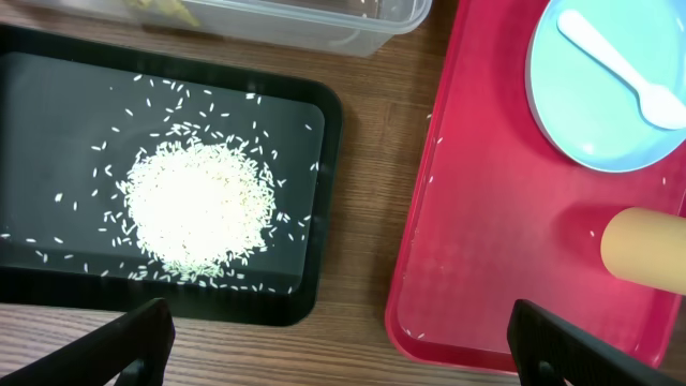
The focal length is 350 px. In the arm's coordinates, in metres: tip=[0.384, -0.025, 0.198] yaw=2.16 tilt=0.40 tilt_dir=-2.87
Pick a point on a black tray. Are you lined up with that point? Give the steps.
Black tray: at (70, 89)
Going straight down, the gripper lands at: (310, 214)
Offset right in the picture ≈ -0.184 m
Offset up in the picture ≈ 0.097 m
Picture right, in the arm's axes = (cos(yaw), sin(yaw)) = (cos(2.16), sin(2.16)) = (-0.556, 0.831)
Picture up, in the arm's axes = (-sin(yaw), cos(yaw)) = (-0.831, -0.556)
Move = offset right · picture right + offset up · picture up = -0.184 · (-0.556, 0.831) + 0.097 · (-0.831, -0.556) = (0.022, -0.207) m
Target = tip + move = (0.384, -0.025) + (0.022, -0.207) = (0.406, -0.232) m
Length of the move = √(0.022² + (-0.207)²) = 0.208 m
Lined up (within 0.02 m)? 0.208 ≥ 0.02, so no
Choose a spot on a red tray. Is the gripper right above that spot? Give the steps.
Red tray: at (512, 209)
Going straight down, the gripper lands at: (310, 214)
Offset right in the picture ≈ 0.189 m
Offset up in the picture ≈ 0.002 m
Picture right, in the arm's axes = (cos(yaw), sin(yaw)) = (cos(2.16), sin(2.16)) = (-0.556, 0.831)
Picture up, in the arm's axes = (-sin(yaw), cos(yaw)) = (-0.831, -0.556)
Move = offset right · picture right + offset up · picture up = 0.189 · (-0.556, 0.831) + 0.002 · (-0.831, -0.556) = (-0.107, 0.156) m
Target = tip + move = (0.384, -0.025) + (-0.107, 0.156) = (0.277, 0.131) m
Length of the move = √((-0.107)² + 0.156²) = 0.189 m
Lined up (within 0.02 m)? 0.189 ≥ 0.02, so no
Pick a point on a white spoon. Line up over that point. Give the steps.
White spoon: at (662, 108)
Going straight down, the gripper lands at: (310, 214)
Offset right in the picture ≈ 0.329 m
Offset up in the picture ≈ 0.099 m
Picture right, in the arm's axes = (cos(yaw), sin(yaw)) = (cos(2.16), sin(2.16)) = (-0.556, 0.831)
Picture up, in the arm's axes = (-sin(yaw), cos(yaw)) = (-0.831, -0.556)
Move = offset right · picture right + offset up · picture up = 0.329 · (-0.556, 0.831) + 0.099 · (-0.831, -0.556) = (-0.265, 0.218) m
Target = tip + move = (0.384, -0.025) + (-0.265, 0.218) = (0.119, 0.193) m
Length of the move = √((-0.265)² + 0.218²) = 0.343 m
Lined up before moving (within 0.02 m)? 0.343 ≥ 0.02, so no
